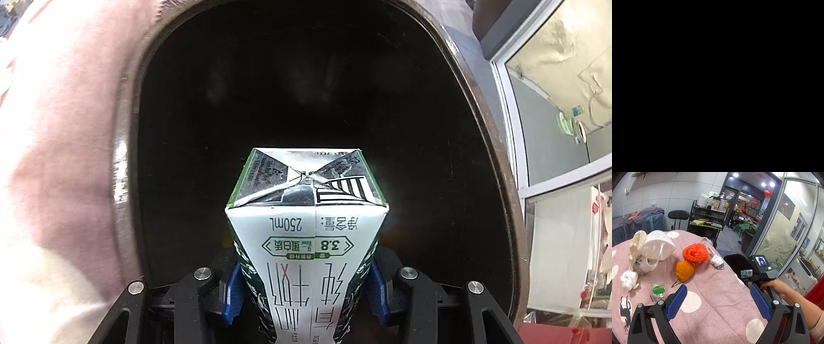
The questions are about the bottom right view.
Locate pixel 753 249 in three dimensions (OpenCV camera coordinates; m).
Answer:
(0.752, -0.180, 1.708)

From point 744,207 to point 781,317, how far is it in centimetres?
485.1

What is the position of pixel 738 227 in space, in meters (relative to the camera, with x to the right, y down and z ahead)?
(0.538, -0.807, 2.135)

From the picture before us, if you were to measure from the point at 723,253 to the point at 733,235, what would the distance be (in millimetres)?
1783

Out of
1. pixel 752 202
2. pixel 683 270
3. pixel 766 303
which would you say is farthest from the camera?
pixel 752 202

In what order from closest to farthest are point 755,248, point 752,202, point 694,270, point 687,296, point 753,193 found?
point 687,296 → point 694,270 → point 755,248 → point 753,193 → point 752,202

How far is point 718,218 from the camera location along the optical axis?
0.81m

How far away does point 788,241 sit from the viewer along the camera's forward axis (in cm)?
165.7

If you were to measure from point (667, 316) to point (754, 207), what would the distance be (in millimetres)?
5201

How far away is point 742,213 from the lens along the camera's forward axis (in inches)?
148.11

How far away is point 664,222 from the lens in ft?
3.67

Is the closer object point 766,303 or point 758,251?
point 766,303

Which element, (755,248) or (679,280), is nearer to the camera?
(679,280)

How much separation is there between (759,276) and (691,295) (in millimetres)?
231

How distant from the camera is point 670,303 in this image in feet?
0.22

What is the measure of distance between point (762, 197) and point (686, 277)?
5367mm

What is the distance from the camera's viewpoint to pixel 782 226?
138.6cm

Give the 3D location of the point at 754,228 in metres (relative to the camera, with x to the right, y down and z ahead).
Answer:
(1.000, -0.822, 2.087)

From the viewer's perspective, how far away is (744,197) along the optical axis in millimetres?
3499

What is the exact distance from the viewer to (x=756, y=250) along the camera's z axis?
5.524 feet

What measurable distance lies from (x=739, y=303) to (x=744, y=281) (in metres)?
0.14

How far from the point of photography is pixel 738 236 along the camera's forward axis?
345.2 cm
